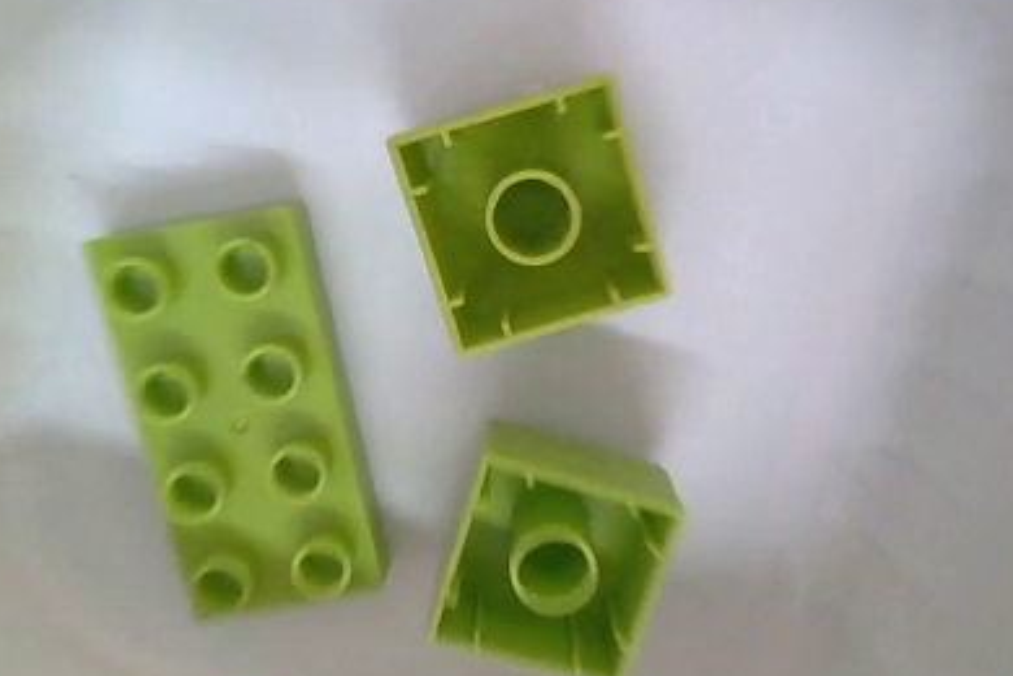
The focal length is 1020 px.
Q1. Would it be wrong to say the part of the white tub at pixel (910, 92) is in the left half of the picture?
A1. Yes

Q2. If a marble started at the lime green bricks and rolled straight toward the right edge of the photo, would it cross the photo's centre line?
A2. Yes

Q3. Relative to the lime green bricks, is the camera's pointing error a leftward one?
A3. No

